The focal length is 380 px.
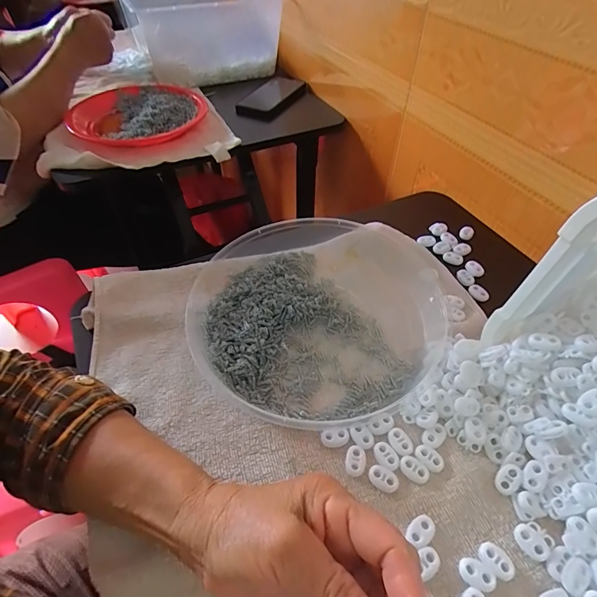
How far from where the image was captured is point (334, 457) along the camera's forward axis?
0.299 m

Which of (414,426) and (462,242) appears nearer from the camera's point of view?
(414,426)

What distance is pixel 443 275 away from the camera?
1.405 feet

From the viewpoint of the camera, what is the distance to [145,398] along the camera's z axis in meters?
0.329

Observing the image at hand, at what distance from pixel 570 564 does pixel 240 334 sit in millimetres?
286

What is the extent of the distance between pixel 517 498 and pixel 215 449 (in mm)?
224

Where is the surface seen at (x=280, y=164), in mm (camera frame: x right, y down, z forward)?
(-59, -441, 1268)

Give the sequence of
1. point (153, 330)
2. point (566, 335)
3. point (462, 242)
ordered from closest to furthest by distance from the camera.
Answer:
point (566, 335) < point (153, 330) < point (462, 242)

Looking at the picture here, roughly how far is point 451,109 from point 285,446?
0.477 metres

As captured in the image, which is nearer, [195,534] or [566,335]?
[195,534]

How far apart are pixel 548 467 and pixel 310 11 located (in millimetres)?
856

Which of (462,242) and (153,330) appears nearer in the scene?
(153,330)

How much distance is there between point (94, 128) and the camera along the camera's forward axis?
0.690 m

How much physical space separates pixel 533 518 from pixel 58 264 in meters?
0.911

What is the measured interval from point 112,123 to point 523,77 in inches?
26.01

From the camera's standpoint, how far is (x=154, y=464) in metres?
0.236

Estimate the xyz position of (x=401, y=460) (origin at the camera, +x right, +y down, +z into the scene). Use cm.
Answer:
(7.8, 12.3, 29.2)

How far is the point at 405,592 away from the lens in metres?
0.174

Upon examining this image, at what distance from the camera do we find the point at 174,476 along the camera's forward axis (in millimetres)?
229

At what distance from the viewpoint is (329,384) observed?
13.31 inches

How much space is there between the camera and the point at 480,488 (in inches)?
11.01

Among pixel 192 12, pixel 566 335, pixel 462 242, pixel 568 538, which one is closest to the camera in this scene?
pixel 568 538

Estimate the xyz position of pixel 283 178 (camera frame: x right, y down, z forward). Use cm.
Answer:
(-5.1, -41.3, 132.0)
